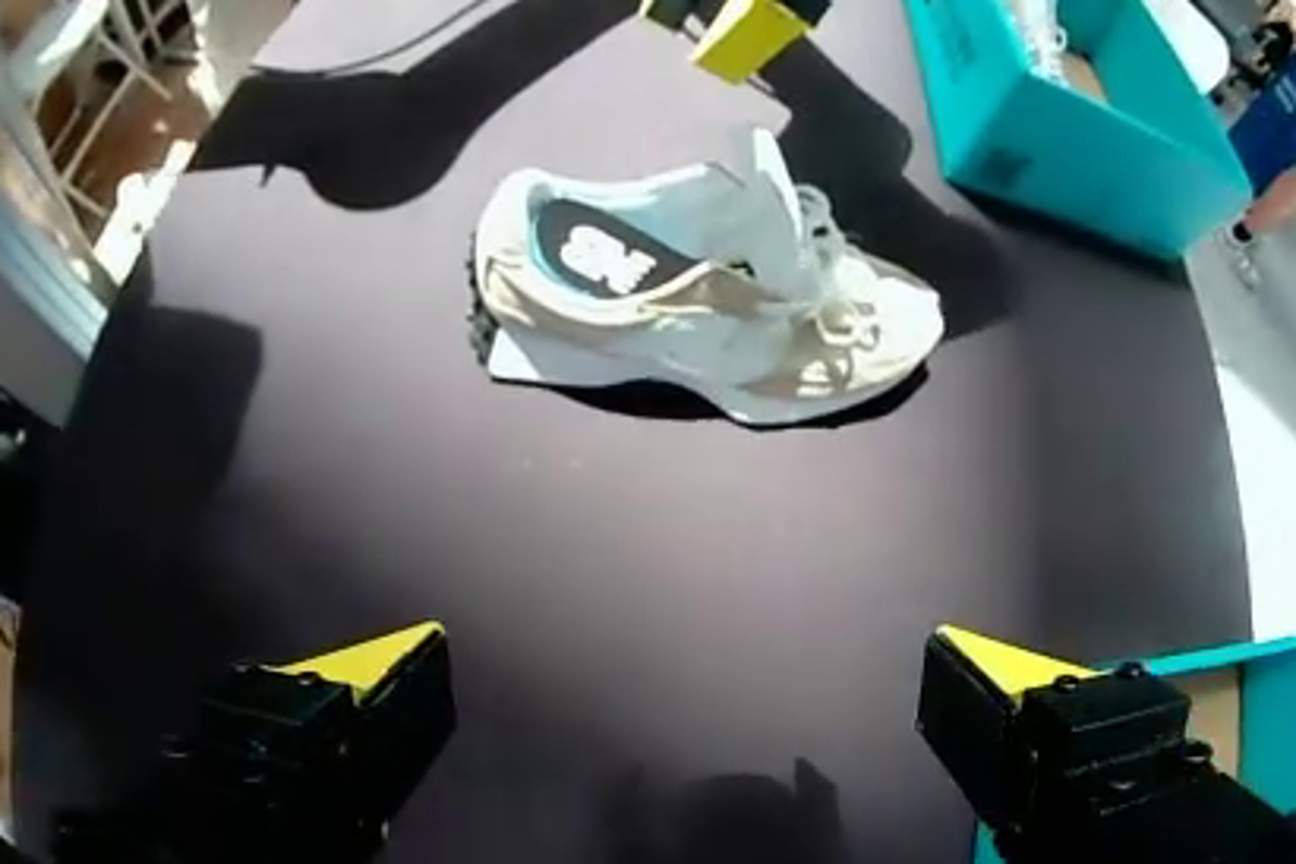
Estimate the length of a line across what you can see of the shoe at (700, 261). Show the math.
True span ≈ 14.5 cm
Edge pixels: (685, 167), (726, 413)
Span in pixels = sqrt((726 - 685)^2 + (413 - 167)^2) = 249 px
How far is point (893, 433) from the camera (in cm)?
42.5
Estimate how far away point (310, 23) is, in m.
0.490
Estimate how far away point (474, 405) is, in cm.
38.0
